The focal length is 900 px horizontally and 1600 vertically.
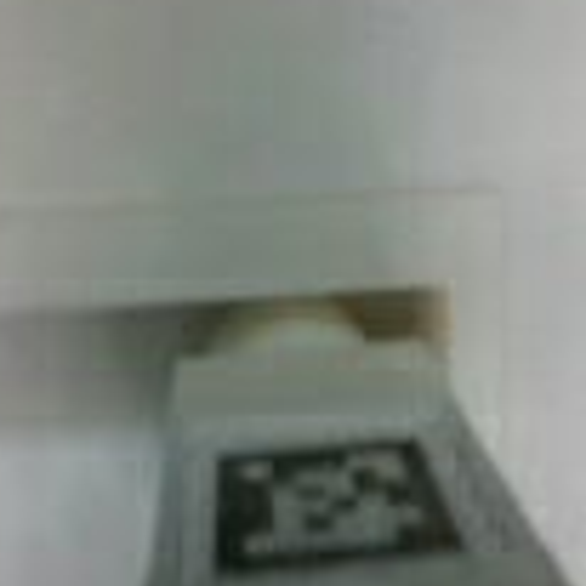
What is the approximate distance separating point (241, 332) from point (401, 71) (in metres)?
0.028

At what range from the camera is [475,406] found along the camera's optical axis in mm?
114

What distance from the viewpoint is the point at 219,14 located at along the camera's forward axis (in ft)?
0.352

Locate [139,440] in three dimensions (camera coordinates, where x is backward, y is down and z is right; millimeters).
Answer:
(-137, 13, -24)

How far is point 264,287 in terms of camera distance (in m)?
0.110

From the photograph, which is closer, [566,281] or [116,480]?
[566,281]

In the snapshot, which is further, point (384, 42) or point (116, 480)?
point (116, 480)

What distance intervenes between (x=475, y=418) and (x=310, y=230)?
25mm

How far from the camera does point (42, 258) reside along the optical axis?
10.8 centimetres

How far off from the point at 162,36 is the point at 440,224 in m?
0.036

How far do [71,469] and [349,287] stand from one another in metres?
0.051

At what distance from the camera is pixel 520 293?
11.3 centimetres

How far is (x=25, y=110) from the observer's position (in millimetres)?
107

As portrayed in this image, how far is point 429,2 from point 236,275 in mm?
30

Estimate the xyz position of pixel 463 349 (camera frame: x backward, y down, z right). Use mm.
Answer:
(-113, 4, 21)

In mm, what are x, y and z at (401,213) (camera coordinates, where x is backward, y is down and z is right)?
(-111, -5, 13)

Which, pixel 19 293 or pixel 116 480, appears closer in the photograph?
pixel 19 293

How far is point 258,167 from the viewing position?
0.109 m

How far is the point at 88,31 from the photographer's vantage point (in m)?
0.107

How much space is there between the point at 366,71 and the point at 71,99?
1.39 inches

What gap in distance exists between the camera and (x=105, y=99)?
10.7 centimetres
